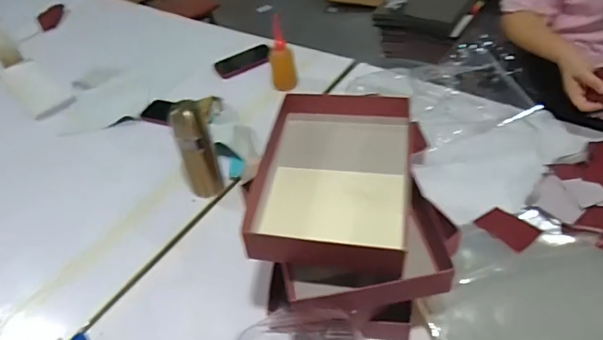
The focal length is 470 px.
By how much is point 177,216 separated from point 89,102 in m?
0.534

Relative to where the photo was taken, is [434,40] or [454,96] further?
[434,40]

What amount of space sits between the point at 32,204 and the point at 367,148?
3.006ft

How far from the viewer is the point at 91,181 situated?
1.295m

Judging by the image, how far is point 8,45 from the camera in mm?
1525

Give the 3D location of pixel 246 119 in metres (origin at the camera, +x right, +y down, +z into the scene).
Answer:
(-0.130, -0.119, 1.105)

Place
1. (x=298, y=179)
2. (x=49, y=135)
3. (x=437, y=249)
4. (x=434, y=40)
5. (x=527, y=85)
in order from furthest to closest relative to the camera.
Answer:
1. (x=434, y=40)
2. (x=49, y=135)
3. (x=527, y=85)
4. (x=298, y=179)
5. (x=437, y=249)

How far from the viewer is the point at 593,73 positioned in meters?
0.909

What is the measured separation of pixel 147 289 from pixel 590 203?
0.755 meters

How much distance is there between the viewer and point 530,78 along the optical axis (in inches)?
43.25

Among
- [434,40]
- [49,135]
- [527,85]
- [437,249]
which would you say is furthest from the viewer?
[434,40]

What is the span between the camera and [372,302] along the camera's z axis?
0.639m

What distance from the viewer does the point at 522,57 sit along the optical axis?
43.42 inches

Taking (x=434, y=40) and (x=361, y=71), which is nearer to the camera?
(x=361, y=71)

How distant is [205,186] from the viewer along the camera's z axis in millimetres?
950

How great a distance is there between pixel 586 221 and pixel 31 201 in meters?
1.252

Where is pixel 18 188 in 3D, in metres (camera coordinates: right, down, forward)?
(-0.758, 0.048, 1.238)

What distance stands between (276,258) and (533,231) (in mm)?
481

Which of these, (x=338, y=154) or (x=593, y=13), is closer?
(x=338, y=154)

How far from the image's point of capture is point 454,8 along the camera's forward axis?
1938 mm

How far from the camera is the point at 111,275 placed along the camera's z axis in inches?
36.07

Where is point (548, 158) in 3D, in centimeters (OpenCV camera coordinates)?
(49.4, -2.2, 94.5)

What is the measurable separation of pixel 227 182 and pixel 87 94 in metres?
0.596
